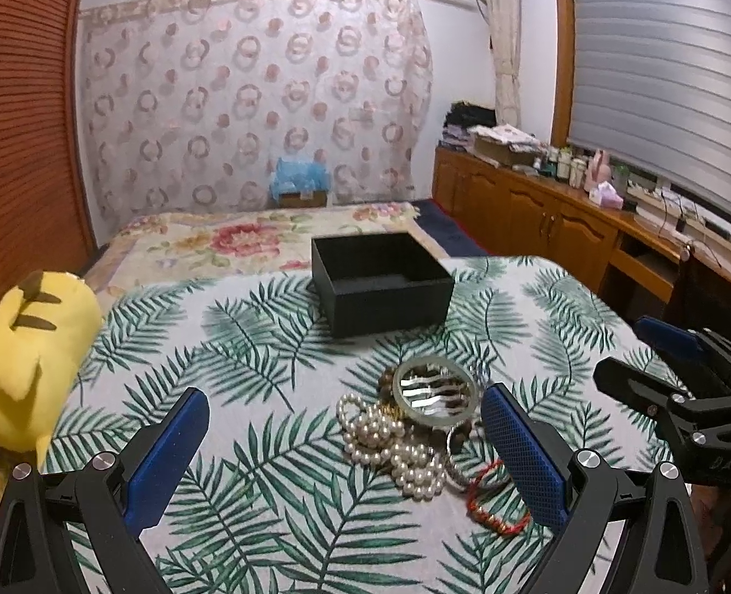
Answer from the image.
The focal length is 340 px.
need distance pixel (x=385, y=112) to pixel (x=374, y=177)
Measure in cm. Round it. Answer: Approx. 47 cm
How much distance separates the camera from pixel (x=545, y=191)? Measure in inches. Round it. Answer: Approx. 56 in
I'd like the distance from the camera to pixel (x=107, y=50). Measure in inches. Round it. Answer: Approx. 46 in
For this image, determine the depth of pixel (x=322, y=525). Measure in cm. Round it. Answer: Approx. 18 cm
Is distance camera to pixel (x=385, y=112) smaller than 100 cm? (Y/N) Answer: N
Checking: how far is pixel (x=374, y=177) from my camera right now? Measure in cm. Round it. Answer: Approx. 221 cm
